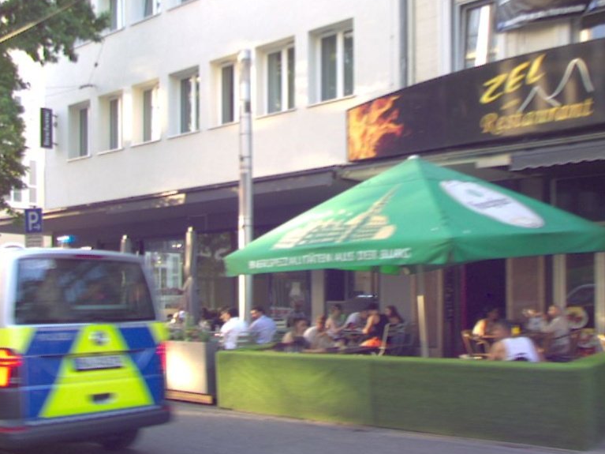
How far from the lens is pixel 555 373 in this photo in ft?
26.2

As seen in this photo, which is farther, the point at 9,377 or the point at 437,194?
the point at 437,194

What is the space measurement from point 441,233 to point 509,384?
1.74 metres

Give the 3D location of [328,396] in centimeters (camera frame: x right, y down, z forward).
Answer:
(33, 210, 992)

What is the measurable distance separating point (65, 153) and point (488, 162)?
15.9 m

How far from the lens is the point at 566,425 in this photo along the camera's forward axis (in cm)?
788

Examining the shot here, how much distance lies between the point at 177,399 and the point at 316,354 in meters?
3.90

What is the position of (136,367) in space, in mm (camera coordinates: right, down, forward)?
(-1369, 1124, 6396)

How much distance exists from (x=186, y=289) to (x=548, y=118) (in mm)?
6756

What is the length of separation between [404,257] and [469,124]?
4.18 m

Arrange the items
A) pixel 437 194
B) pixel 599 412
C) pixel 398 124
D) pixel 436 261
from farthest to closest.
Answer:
pixel 398 124 > pixel 437 194 > pixel 436 261 > pixel 599 412

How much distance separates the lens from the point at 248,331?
12.5m

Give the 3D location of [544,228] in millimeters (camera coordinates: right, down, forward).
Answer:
(3007, 31, 9859)

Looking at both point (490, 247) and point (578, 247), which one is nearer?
point (490, 247)

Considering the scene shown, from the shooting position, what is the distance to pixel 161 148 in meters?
21.1

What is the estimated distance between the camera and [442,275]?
1527 centimetres

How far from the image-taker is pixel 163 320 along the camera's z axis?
6696 mm

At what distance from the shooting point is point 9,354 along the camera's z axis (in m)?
6.01

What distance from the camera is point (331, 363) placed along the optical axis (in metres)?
9.90

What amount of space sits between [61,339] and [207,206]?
1232cm

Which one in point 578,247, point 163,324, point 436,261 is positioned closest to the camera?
point 163,324

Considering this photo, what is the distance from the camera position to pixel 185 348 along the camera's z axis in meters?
6.94
